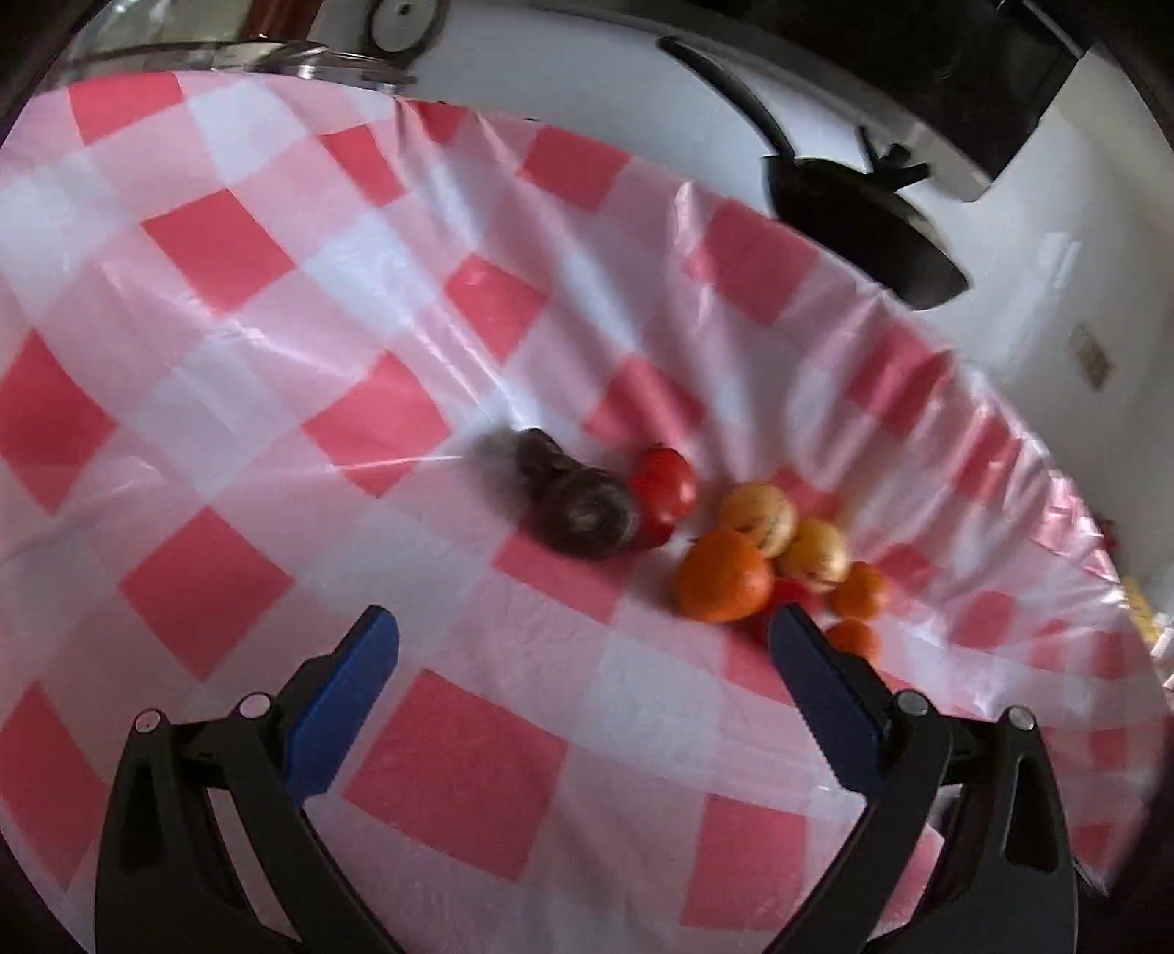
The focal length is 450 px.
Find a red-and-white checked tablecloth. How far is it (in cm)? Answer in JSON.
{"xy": [243, 412], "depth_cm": 13.4}
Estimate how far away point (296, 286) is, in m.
0.14
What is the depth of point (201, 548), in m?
0.12
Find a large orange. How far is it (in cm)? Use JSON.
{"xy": [723, 577], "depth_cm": 18.1}
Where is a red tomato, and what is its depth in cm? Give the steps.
Pixel: (671, 482)
Endpoints: (639, 458), (696, 498)
Span in pixels = √((696 - 639)² + (498 - 458)²) = 70 px
Real span ≈ 3.7 cm
Distance from the camera = focal length · real span / span in pixels = 450 · 3.7 / 70 = 23.8 cm
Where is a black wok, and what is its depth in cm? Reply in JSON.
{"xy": [859, 228], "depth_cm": 34.2}
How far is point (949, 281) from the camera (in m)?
0.34
